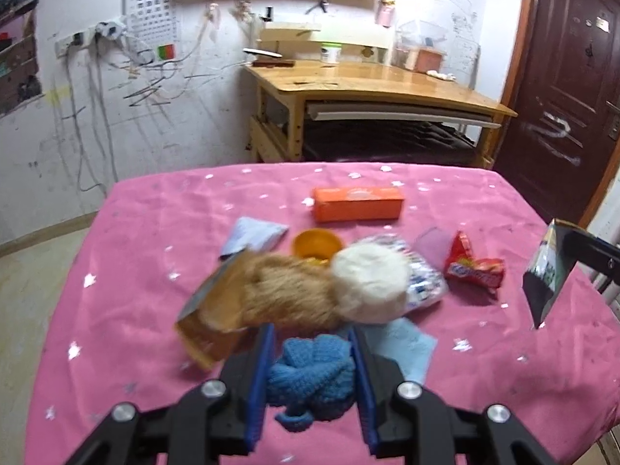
Operator: gripper aperture needed for the white ball?
Robot: 4.9 cm
Operator: Figure out whether the tan furry toy or the packet is nearer the camera.
Robot: the packet
Operator: Who's closer to the camera, the orange box or the red wrapper?
Robot: the red wrapper
Operator: How far apart are the tan furry toy at (285, 292) and the red wrapper at (472, 263) in real space, point to point?
Robot: 15.9 cm
